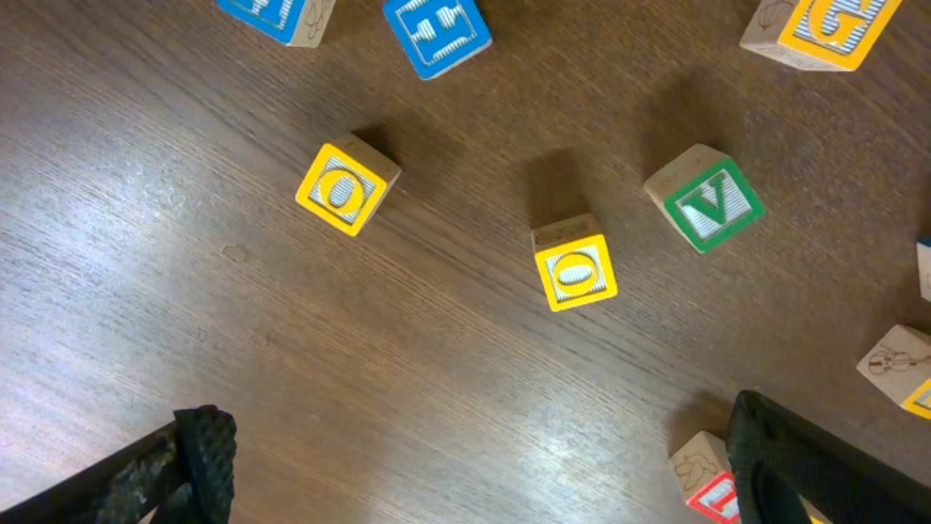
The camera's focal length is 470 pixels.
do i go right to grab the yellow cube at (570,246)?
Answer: Yes
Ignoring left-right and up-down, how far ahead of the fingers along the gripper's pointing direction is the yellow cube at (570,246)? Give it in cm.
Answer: About 11.1 cm
